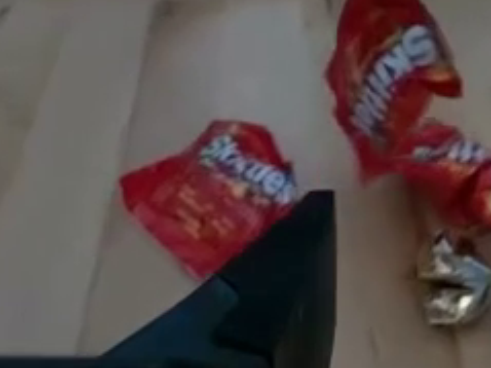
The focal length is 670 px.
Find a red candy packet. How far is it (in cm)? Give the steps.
Pixel: (216, 192)
Edge pixels: (155, 235), (271, 141)
Span in the image = √((271 − 155)² + (235 − 141)²) = 149 px
Real span ≈ 6.4 cm
Depth = focal length × real span ÷ span in the image = 670 × 6.4 ÷ 149 = 28.8 cm
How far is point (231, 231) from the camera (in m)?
0.268
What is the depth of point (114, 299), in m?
0.255
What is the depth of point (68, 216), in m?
0.285
